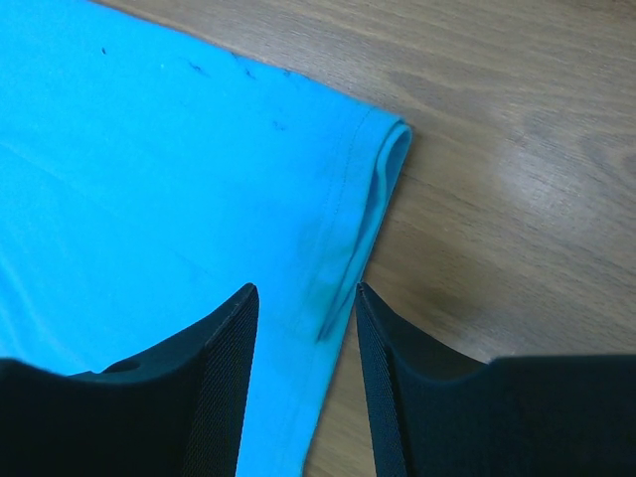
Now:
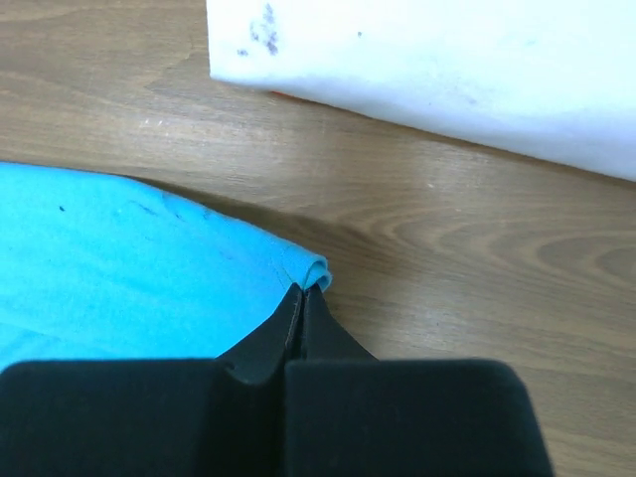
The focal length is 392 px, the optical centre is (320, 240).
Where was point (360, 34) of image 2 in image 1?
out of view
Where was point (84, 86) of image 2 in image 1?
out of view
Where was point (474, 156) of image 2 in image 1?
out of view
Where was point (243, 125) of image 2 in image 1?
out of view
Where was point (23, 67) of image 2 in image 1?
out of view
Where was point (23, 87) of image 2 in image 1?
out of view
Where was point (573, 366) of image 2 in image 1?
out of view
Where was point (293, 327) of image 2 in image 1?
on the gripper
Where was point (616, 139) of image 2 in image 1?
out of view
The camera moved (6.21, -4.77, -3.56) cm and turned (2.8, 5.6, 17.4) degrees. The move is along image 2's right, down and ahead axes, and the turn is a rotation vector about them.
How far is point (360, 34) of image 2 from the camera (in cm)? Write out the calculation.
In image 1: out of view, so can't triangulate
Estimated depth ≈ 12.8 cm
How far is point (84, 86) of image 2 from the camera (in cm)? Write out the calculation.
In image 1: out of view, so can't triangulate
Estimated depth ≈ 20.3 cm
